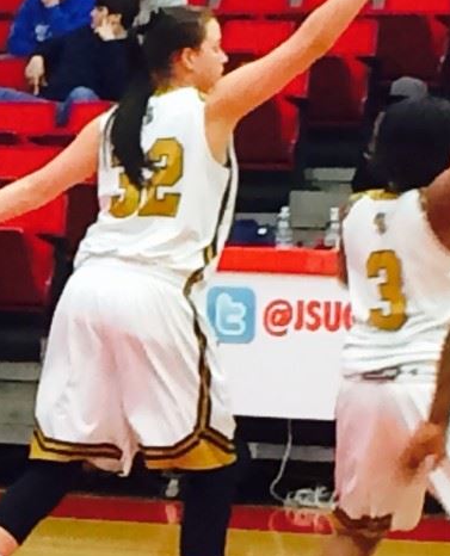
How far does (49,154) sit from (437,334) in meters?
7.77

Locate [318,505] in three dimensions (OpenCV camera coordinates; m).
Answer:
(0.45, 1.11, 12.19)

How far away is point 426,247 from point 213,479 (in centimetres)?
96

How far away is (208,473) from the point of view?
7023 millimetres

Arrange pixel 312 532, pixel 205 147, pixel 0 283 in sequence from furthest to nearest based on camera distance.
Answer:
pixel 0 283, pixel 312 532, pixel 205 147

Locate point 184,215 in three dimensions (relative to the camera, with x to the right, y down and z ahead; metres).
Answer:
(-0.11, -0.17, 6.93)

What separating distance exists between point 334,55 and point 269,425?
3368 mm

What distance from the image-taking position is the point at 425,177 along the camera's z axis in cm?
658

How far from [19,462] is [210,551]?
6231 millimetres

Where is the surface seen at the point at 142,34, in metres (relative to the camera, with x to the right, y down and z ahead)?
(-0.24, -0.71, 7.29)

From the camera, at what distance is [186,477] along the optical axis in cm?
717

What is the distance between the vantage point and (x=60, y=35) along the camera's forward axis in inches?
631

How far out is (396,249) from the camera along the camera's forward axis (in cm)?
660

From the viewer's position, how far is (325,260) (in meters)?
11.8

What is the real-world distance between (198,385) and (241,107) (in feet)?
2.56

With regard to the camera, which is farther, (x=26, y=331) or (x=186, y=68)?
(x=26, y=331)

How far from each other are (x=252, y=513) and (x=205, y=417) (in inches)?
198

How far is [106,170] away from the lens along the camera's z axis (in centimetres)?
703

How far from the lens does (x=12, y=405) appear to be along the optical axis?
42.8ft

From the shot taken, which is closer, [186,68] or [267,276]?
[186,68]

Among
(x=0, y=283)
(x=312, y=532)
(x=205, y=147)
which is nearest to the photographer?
(x=205, y=147)

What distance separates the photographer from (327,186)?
48.3ft

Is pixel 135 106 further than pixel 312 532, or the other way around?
pixel 312 532
